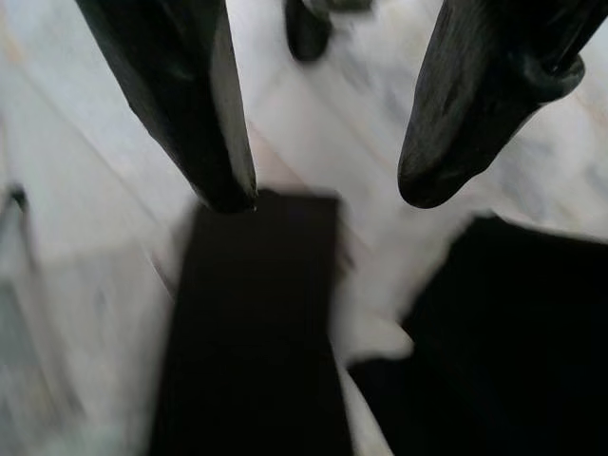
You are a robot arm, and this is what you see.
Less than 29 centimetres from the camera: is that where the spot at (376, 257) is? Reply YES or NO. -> NO
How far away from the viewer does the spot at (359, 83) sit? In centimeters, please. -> Estimated at 61.9 centimetres.
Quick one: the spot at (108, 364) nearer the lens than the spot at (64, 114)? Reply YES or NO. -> NO
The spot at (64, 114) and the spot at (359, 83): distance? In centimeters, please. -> I get 47.3 centimetres.
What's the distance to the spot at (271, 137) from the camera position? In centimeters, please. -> The spot at (271, 137) sits about 62.3 centimetres away.
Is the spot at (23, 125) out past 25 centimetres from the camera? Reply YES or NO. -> YES
